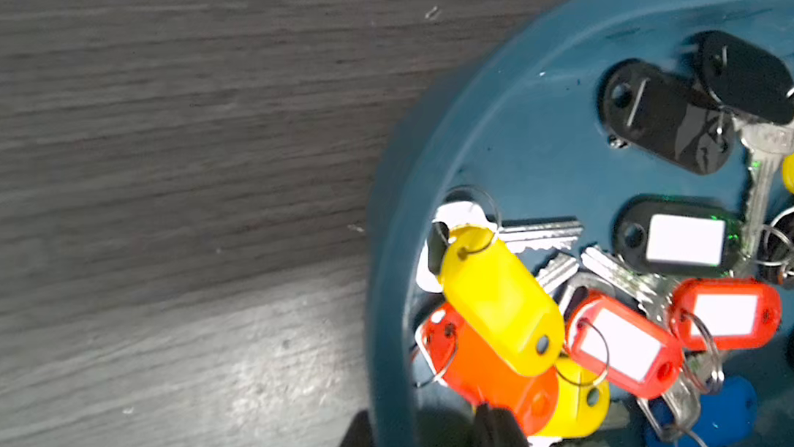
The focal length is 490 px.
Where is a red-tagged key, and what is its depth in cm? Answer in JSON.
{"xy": [618, 344], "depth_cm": 13.5}
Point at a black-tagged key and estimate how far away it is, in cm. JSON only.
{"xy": [662, 115], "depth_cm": 13.1}
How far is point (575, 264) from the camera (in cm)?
13.4
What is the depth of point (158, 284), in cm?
11.5
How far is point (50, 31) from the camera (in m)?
0.10
